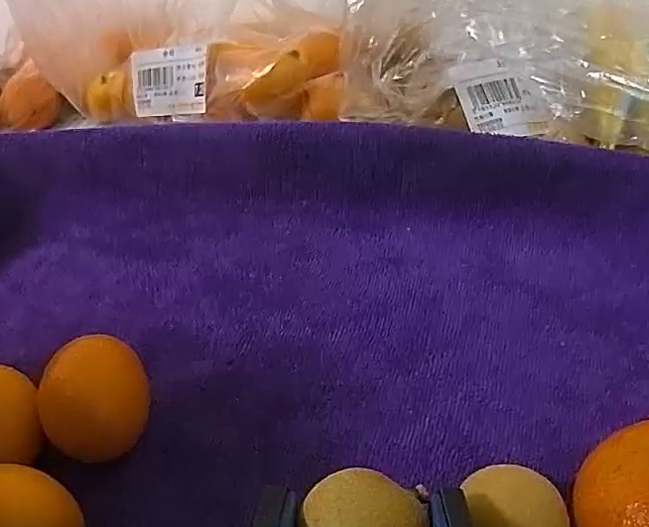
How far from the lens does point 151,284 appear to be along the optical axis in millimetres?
215

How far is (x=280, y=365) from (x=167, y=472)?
0.047 m

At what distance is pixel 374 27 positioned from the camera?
235 mm

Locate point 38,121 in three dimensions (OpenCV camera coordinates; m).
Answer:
(-0.174, -0.091, 0.338)

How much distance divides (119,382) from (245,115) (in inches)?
6.47

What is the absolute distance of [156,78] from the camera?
1.005 ft

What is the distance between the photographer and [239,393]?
0.173m

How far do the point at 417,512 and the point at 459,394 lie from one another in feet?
0.211

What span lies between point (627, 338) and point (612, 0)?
0.116m

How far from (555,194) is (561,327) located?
53 mm

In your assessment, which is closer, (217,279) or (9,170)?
(217,279)

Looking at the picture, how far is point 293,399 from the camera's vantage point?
170mm

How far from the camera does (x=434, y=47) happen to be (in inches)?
9.06

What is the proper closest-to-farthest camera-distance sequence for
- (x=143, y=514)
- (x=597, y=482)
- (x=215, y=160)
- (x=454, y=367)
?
(x=597, y=482) < (x=143, y=514) < (x=454, y=367) < (x=215, y=160)

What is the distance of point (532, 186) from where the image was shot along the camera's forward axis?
0.689 feet

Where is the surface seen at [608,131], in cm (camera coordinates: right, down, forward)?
(10.6, -5.3, 21.2)

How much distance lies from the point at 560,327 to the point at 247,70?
0.186m

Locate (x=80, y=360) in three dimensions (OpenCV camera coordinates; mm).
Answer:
(-65, 24, 153)

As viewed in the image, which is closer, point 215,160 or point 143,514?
point 143,514

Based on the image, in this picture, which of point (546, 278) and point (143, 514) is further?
point (546, 278)

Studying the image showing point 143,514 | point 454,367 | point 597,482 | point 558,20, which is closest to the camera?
point 597,482

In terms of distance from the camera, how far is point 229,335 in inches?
7.52

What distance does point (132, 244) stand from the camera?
235 millimetres
